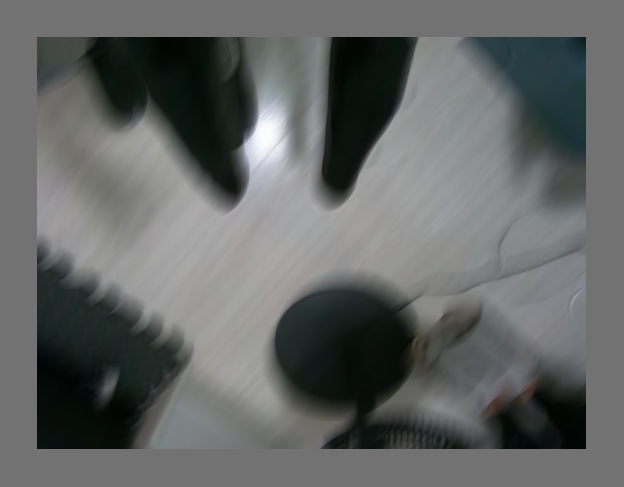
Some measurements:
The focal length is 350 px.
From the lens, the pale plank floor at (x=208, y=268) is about 0.709 meters away.
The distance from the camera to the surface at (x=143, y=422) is 0.705 meters.
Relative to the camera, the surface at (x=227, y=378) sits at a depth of 0.776 meters.
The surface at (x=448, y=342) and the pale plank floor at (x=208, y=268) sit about 0.525 meters from each other.
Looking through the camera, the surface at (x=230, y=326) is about 0.745 meters away.
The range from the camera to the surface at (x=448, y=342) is 0.743 meters.
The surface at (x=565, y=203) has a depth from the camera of 0.709 meters.
